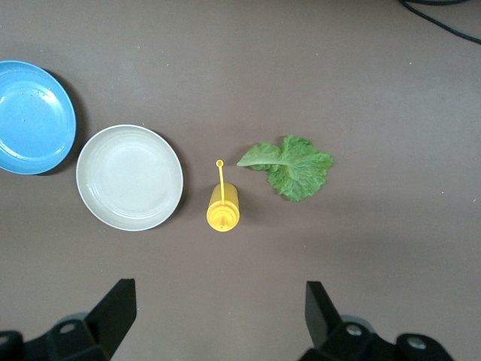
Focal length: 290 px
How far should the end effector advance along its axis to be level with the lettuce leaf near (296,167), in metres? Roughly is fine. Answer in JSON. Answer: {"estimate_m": 0.37}
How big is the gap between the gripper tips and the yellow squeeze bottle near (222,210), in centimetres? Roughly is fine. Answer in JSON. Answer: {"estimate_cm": 25}
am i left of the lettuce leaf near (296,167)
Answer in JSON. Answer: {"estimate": true}
